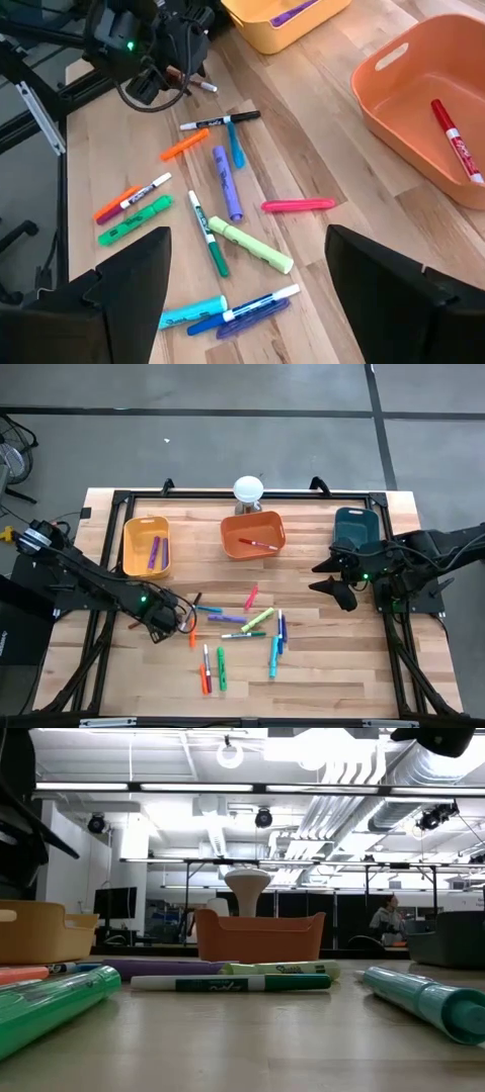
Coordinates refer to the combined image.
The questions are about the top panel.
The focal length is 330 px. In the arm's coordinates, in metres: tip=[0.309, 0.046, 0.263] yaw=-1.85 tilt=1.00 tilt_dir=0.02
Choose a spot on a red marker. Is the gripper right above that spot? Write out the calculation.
Red marker: at (452, 137)
Where the gripper would land: (350, 340)
Error right in the image ≈ 0.151 m
Error up in the image ≈ 0.197 m
Image right, in the arm's axes = (cos(yaw), sin(yaw)) = (cos(-1.85), sin(-1.85)) = (-0.276, -0.961)
Image up, in the arm's axes = (-sin(yaw), cos(yaw)) = (0.961, -0.276)
Move = error right × image right + error up × image up = 0.151 × (-0.276, -0.961) + 0.197 × (0.961, -0.276) = (0.148, -0.199) m
New position = tip + move = (0.309, 0.046) + (0.148, -0.199) = (0.457, -0.153) m
Length of the move = √(0.148² + (-0.199)²) = 0.248 m
Lined up (within 0.02 m)? 0.248 ≥ 0.02, so no
